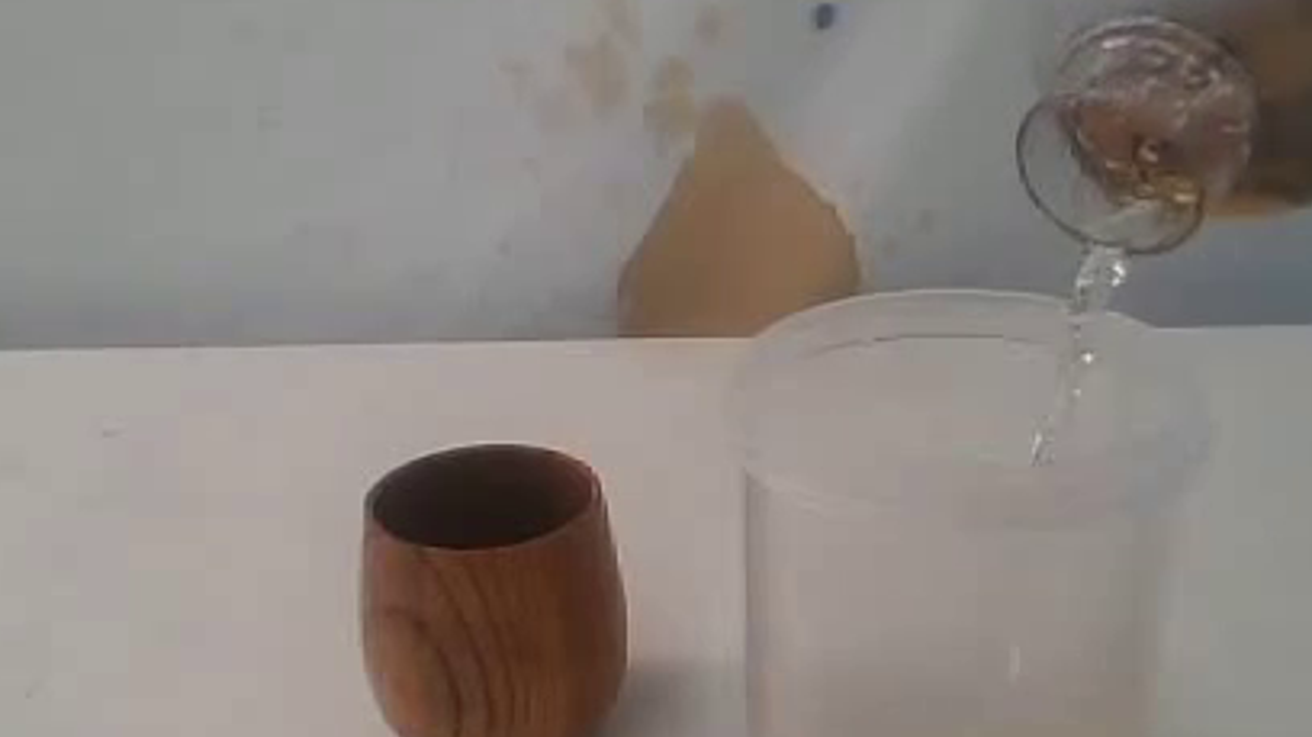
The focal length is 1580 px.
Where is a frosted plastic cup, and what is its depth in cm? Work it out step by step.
Location: (950, 587)
Endpoints: (747, 648), (1152, 648)
Size in pixels = 1152 - 747 = 405 px
Actual size: about 8.4 cm
Distance from the camera = focal length * actual size / size in pixels = 1580 * 8.4 / 405 = 32.8 cm
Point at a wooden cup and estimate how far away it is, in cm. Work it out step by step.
Location: (493, 600)
Endpoints: (361, 611), (625, 611)
Size in pixels = 625 - 361 = 264 px
Actual size: about 7.1 cm
Distance from the camera = focal length * actual size / size in pixels = 1580 * 7.1 / 264 = 42.5 cm
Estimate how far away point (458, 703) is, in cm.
42.1
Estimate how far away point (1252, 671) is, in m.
0.467
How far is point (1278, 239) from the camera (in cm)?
69.7
